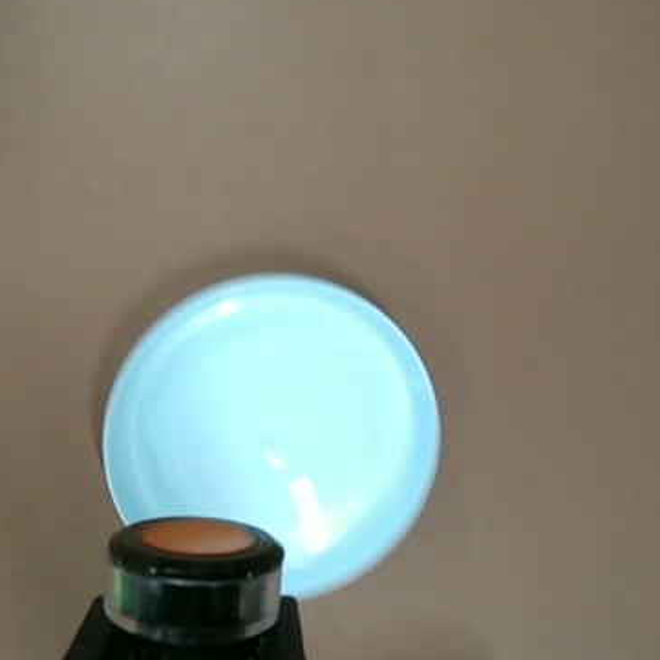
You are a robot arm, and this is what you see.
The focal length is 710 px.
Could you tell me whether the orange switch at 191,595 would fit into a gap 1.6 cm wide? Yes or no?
no

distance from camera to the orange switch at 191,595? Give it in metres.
0.133 m

